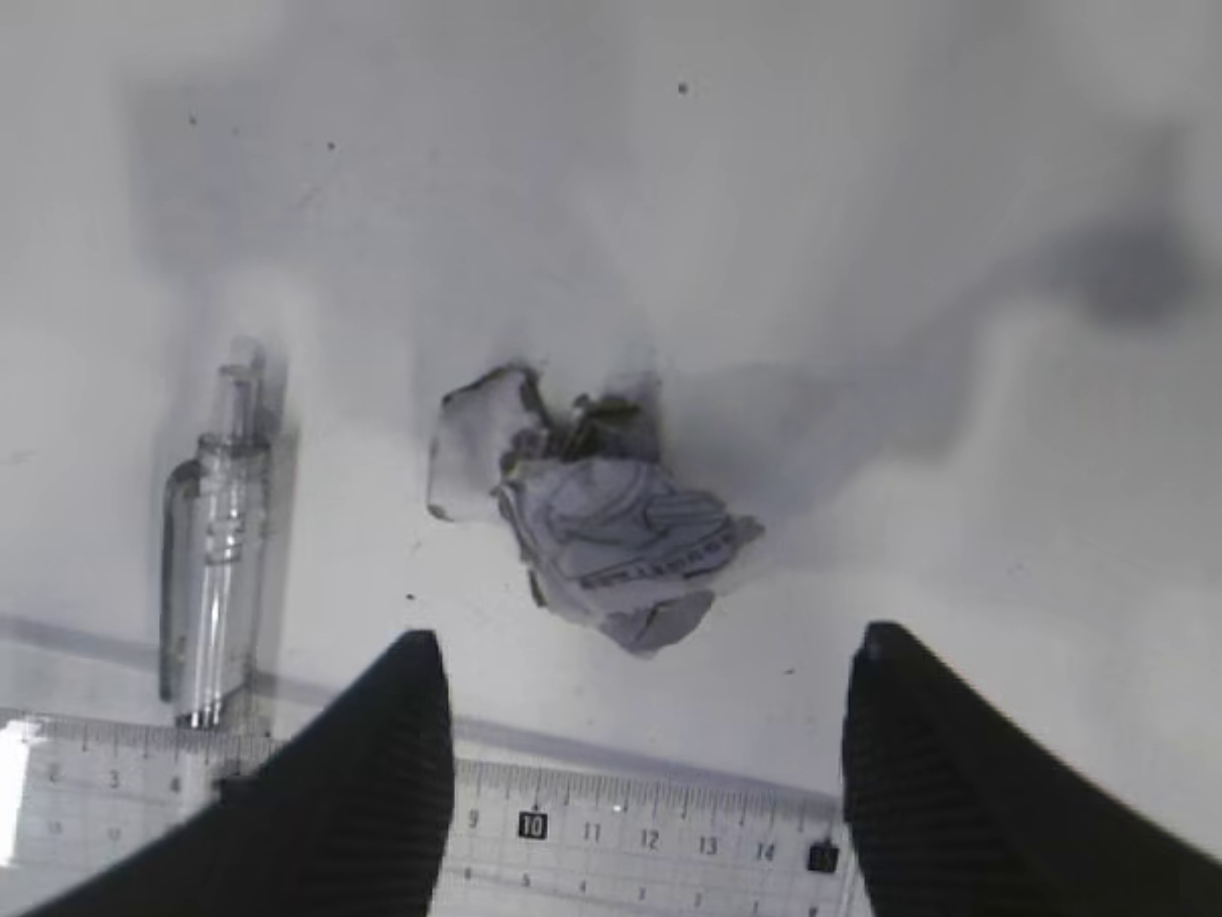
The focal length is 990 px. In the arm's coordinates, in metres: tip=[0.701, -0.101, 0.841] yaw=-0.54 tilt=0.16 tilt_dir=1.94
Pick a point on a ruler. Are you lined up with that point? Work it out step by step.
Ruler: pixel (639, 857)
Where the gripper would land: (654, 587)
Gap right in the image ~ -0.004 m
Gap up in the image ~ -0.061 m
Image right, in the arm's axes = (cos(yaw), sin(yaw)) = (cos(-0.54), sin(-0.54)) = (0.858, -0.514)
Image up, in the arm's axes = (-sin(yaw), cos(yaw)) = (0.514, 0.858)
Move = gap right * image right + gap up * image up = -0.004 * (0.858, -0.514) + (-0.061) * (0.514, 0.858) = (-0.035, -0.050) m
New position = tip + move = (0.701, -0.101) + (-0.035, -0.050) = (0.666, -0.151) m
Length of the move = sqrt((-0.035)**2 + (-0.050)**2) = 0.061 m
Lined up (within 0.02 m)? 0.061 >= 0.02, so no
